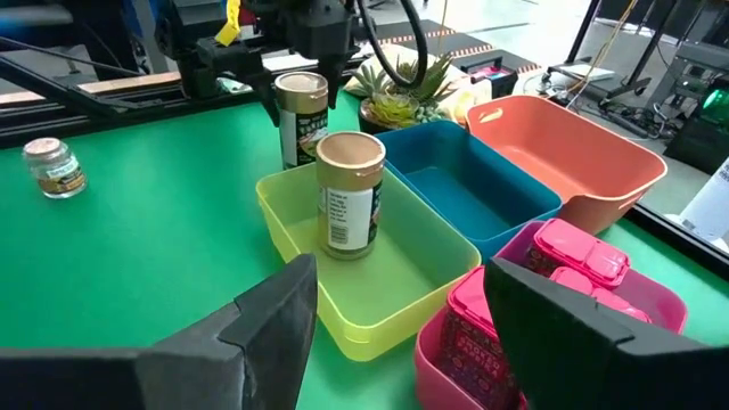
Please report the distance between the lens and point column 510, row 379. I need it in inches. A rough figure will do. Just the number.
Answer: 9
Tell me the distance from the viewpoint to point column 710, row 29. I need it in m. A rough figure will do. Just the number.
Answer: 2.31
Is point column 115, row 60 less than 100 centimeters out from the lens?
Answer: Yes.
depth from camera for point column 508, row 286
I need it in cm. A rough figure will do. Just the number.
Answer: 9
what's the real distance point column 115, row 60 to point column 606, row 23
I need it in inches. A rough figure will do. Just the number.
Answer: 145
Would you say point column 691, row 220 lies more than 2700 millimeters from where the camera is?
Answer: No.
